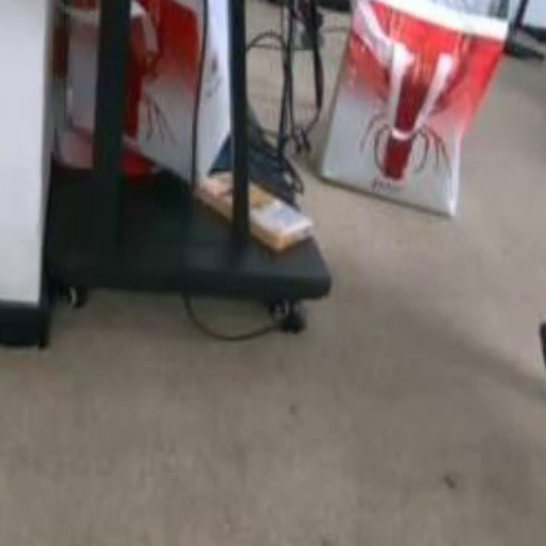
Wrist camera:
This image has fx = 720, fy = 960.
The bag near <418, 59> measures 0.9ft across.
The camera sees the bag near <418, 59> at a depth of 4.6ft.
